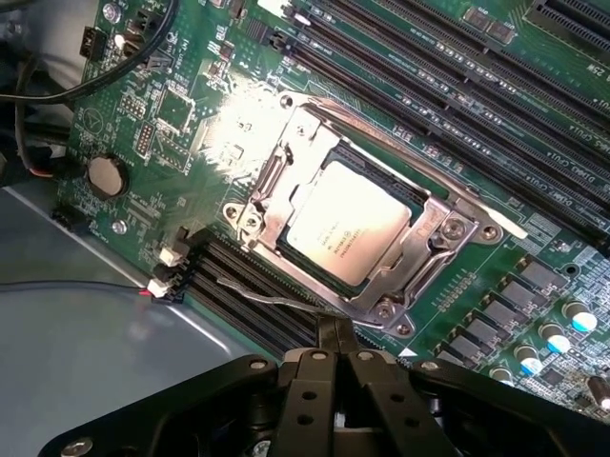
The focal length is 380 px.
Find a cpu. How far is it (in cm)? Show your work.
Position in the image: (348, 222)
Opposite edges: (317, 265), (374, 184)
Span in pixels = sqrt((374 - 317)^2 + (265 - 184)^2) = 99 px
True span ≈ 4.2 cm
Depth = focal length * true span / span in pixels = 380 * 4.2 / 99 = 16.1 cm
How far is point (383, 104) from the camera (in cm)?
13.8
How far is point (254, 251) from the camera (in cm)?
17.7
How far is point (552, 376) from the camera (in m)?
0.15
